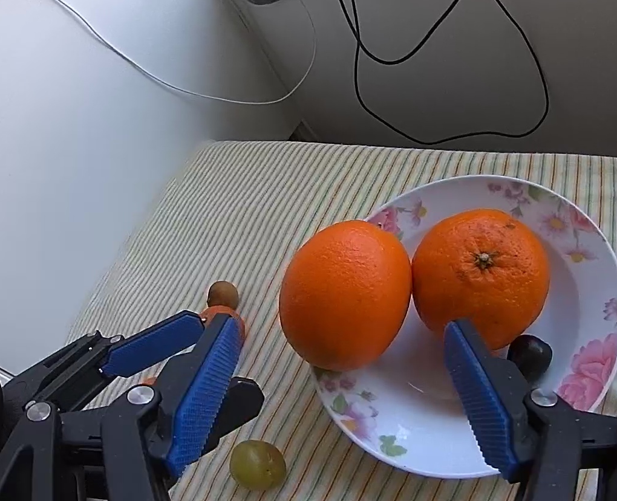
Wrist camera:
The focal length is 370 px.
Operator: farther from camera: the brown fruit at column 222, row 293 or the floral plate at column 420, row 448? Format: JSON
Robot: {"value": "brown fruit"}
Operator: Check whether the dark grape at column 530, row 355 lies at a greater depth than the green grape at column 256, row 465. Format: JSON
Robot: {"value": false}
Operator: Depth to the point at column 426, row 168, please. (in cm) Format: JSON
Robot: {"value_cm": 28.6}
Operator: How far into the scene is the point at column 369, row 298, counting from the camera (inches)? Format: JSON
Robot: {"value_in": 6.3}
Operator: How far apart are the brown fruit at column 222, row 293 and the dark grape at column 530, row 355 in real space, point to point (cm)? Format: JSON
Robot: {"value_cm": 22.3}
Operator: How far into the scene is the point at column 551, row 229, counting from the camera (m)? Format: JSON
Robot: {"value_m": 0.182}
